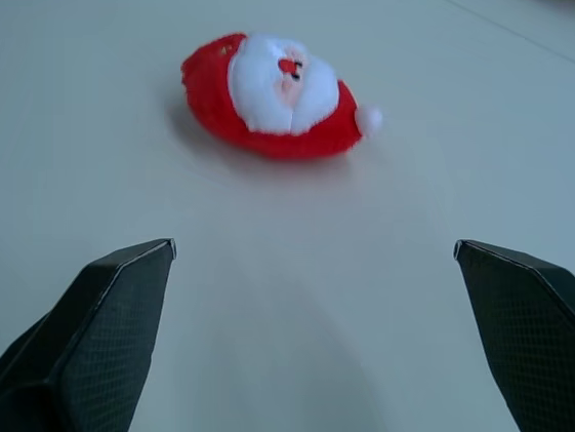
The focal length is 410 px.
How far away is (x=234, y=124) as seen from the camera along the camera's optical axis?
7.05 inches

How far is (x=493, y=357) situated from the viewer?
84 mm

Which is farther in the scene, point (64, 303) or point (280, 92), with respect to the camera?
point (280, 92)

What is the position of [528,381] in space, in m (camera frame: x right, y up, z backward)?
(0.043, -0.029, -0.071)

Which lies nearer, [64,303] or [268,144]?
[64,303]

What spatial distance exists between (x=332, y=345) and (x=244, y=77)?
115 millimetres

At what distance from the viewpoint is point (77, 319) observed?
61mm

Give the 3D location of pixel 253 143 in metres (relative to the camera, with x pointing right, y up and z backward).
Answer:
(-0.015, 0.033, -0.183)

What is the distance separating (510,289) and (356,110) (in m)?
0.136

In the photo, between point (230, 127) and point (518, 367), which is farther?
point (230, 127)

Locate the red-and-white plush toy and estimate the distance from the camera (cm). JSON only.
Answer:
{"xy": [275, 99], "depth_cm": 17.3}

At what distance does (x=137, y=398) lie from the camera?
78 millimetres

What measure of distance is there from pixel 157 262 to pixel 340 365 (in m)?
0.080

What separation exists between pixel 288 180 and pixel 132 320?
130 mm

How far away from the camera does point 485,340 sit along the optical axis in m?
0.089

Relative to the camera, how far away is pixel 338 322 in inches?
5.89

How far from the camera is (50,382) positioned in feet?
0.178

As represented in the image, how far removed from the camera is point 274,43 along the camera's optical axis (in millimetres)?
182
